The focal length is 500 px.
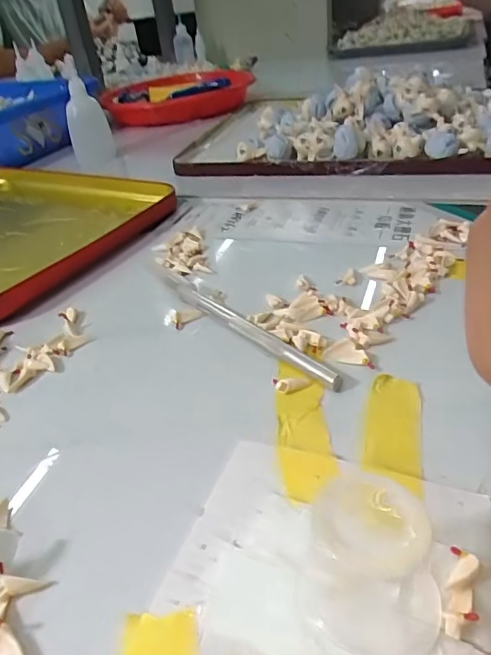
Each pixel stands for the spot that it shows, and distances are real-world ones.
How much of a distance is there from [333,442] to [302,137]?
0.320 meters

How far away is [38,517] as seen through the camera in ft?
0.582

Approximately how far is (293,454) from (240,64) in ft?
2.976

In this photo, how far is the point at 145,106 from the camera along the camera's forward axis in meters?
0.635

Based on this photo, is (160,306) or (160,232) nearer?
(160,306)

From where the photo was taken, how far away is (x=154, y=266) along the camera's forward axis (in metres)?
0.316

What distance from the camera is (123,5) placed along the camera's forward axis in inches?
56.01

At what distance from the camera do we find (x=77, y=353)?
10.10 inches

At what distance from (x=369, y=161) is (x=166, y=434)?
0.975ft

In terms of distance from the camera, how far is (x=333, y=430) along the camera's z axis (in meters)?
0.194

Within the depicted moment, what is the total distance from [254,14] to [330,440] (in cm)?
117.1

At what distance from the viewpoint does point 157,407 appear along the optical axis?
219 millimetres

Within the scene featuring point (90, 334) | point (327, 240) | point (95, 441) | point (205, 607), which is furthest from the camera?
point (327, 240)

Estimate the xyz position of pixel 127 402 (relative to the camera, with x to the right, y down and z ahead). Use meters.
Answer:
(-0.053, 0.033, 0.224)

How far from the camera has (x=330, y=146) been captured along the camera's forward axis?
1.363 feet

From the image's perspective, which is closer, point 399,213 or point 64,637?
point 64,637

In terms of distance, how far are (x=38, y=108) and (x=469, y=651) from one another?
0.653 meters

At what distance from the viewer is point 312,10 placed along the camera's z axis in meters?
0.978

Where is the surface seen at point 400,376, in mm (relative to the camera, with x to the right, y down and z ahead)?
(67, 21, 216)

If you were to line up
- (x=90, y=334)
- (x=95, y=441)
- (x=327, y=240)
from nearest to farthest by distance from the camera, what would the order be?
(x=95, y=441)
(x=90, y=334)
(x=327, y=240)

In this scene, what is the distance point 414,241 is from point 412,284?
0.050 metres

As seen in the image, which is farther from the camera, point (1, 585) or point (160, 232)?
point (160, 232)

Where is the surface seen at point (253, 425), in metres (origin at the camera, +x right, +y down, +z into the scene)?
(0.003, 0.039, 0.202)
